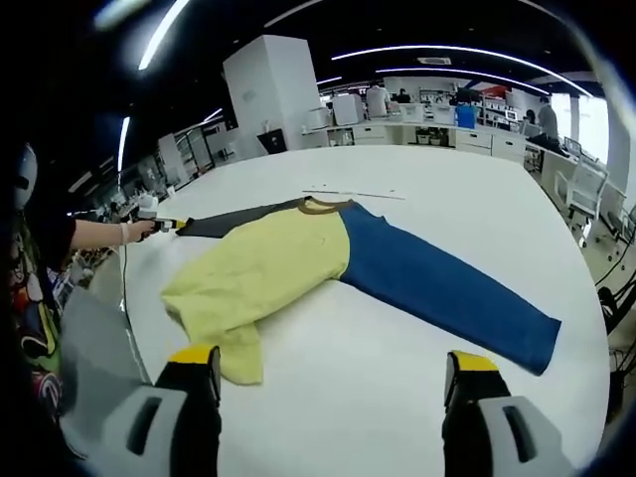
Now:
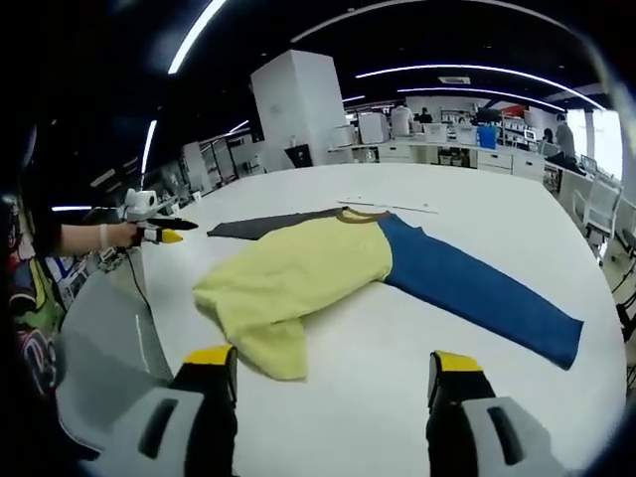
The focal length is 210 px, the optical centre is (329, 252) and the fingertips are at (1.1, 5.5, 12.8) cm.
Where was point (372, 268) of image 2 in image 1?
[328, 265]
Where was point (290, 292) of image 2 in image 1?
[249, 294]
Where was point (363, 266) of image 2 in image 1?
[320, 263]
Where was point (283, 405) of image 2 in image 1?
[243, 408]
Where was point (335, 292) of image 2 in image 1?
[291, 293]
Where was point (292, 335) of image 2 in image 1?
[245, 341]
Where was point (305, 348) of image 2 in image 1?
[260, 352]
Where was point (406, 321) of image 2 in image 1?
[360, 322]
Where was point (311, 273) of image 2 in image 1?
[269, 273]
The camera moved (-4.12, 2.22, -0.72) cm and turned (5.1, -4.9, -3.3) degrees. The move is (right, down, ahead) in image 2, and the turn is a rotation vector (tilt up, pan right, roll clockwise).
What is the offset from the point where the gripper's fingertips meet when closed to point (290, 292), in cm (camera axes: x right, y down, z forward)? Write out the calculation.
In image 1: (249, 294)
Lens distortion: too large to triangulate
Estimated depth ≈ 29.6 cm
Right of the camera = (x − centre x) × depth / focal length = (290 − 329) × 29.6 / 210 = -5.5 cm
Down from the camera = (y − centre y) × depth / focal length = (292 − 252) × 29.6 / 210 = 5.6 cm
Offset = (right, down, depth) − fingertips = (-5.5, 5.6, 29.6) − (1.1, 5.5, 12.8) = (-6.6, 0.1, 16.8) cm
Between the fingers? no
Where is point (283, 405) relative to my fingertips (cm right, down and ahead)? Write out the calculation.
In image 1: (243, 408)
Lens distortion: too large to triangulate
Estimated depth ≈ 16.2 cm
Right of the camera ≈ -4.5 cm
Down from the camera ≈ 15.0 cm
Offset = (right, down, depth) − fingertips = (-4.5, 15.0, 16.2) − (1.1, 5.5, 12.8) = (-5.6, 9.5, 3.4) cm
Between the fingers? no
